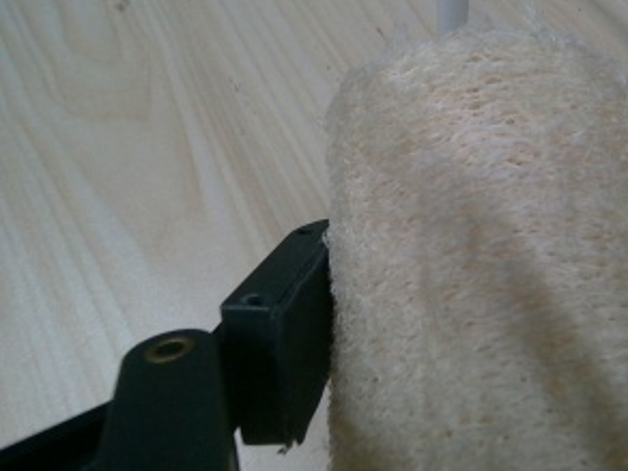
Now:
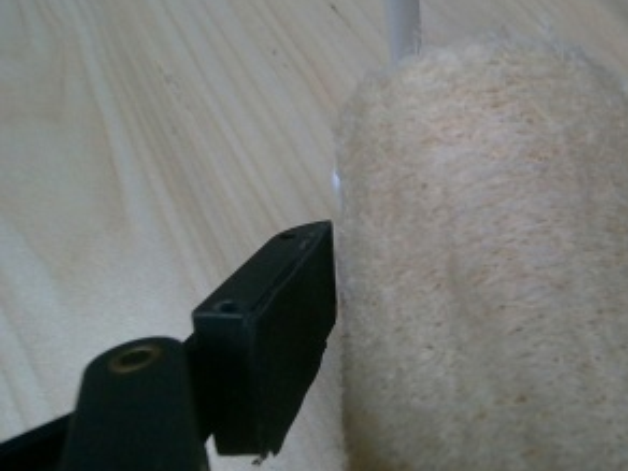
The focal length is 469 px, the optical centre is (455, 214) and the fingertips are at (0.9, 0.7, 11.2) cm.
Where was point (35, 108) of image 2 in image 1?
[126, 110]
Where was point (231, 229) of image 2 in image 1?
[292, 217]
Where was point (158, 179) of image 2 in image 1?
[229, 172]
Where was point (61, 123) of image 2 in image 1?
[147, 123]
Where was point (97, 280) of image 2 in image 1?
[180, 255]
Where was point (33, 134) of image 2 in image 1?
[124, 131]
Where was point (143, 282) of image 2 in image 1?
[218, 259]
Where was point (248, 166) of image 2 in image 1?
[306, 164]
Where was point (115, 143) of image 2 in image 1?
[192, 140]
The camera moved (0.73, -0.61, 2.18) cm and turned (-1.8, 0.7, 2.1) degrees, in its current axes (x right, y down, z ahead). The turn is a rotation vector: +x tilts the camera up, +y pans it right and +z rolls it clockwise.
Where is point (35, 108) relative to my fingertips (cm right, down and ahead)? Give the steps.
In image 1: (126, 110)
Lens distortion: small
Corrected for the turn = (126, 110) rotated by (1.8, -0.7, -2.1) degrees = (111, 106)
Parallax in x = 111 - 35 = 76 px
Pixels from centre = 111 - 455 = -344 px
Depth = (focal length · move right - pixels from centre · move ahead) / parallax = (469 · 0.73 - (-344) · 2.18) / 76 = (342.37 - (-749.92)) / 76 = 1092.29 / 76 = 14.4 cm
Right of the camera = (x - centre x) · depth / focal length = (35 - 455) · 14.4 / 469 = -12.9 cm
Down from the camera = (y - centre y) · depth / focal length = (108 - 214) · 14.4 / 469 = -3.3 cm
Offset = (right, down, depth) - fingertips = (-12.9, -3.3, 14.4) - (0.9, 0.7, 11.2) = (-13.8, -4.0, 3.2) cm
Would closing now pinch that exact spot? no
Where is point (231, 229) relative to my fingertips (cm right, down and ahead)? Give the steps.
In image 1: (292, 217)
Lens distortion: small
Corrected for the turn = (292, 217) rotated by (1.8, -0.7, -2.1) degrees = (285, 208)
Parallax in x = 285 - 231 = 54 px
Pixels from centre = 285 - 455 = -170 px
Depth = (focal length · move right - pixels from centre · move ahead) / parallax = (469 · 0.73 - (-170) · 2.18) / 54 = (342.37 - (-370.6)) / 54 = 712.97 / 54 = 13.2 cm
Right of the camera = (x - centre x) · depth / focal length = (231 - 455) · 13.2 / 469 = -6.3 cm
Down from the camera = (y - centre y) · depth / focal length = (229 - 214) · 13.2 / 469 = 0.4 cm
Offset = (right, down, depth) - fingertips = (-6.3, 0.4, 13.2) - (0.9, 0.7, 11.2) = (-7.2, -0.3, 2.0) cm
Would closing now pinch that exact spot? no
